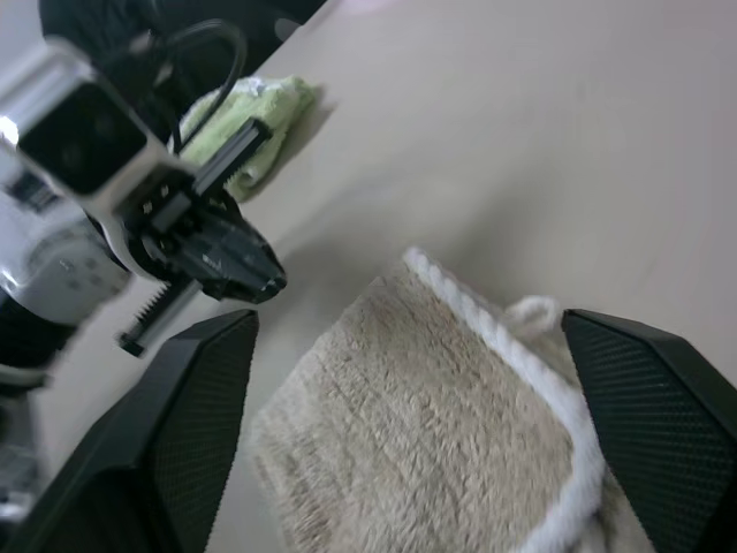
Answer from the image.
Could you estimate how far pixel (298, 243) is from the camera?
I'd say 33.9cm.
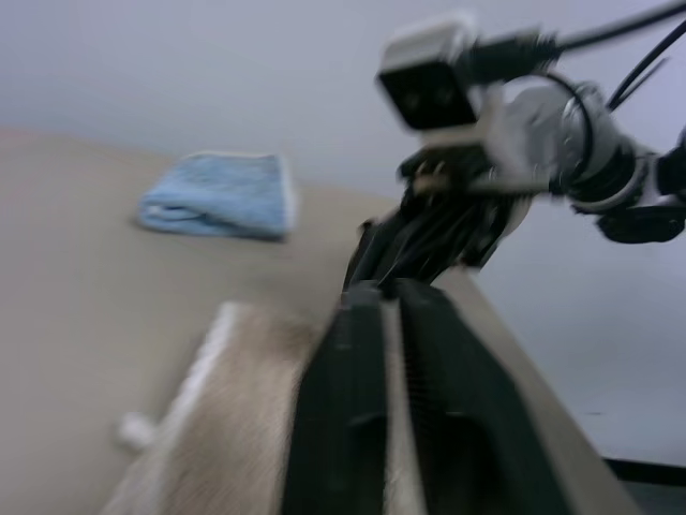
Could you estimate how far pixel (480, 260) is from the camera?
I'd say 22.7cm.
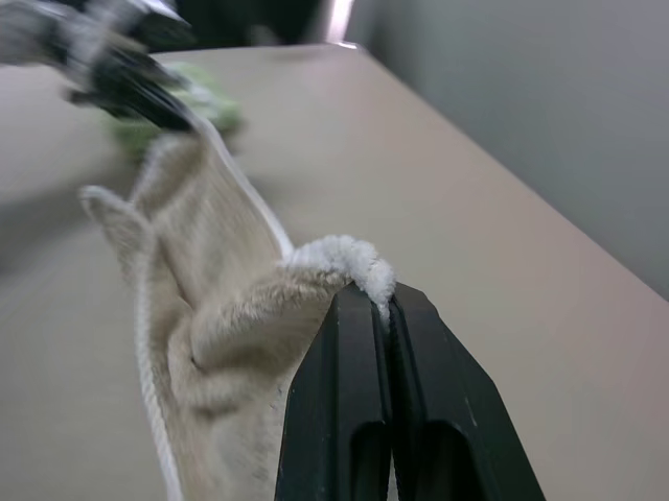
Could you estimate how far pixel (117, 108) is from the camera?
I'd say 34.4cm.
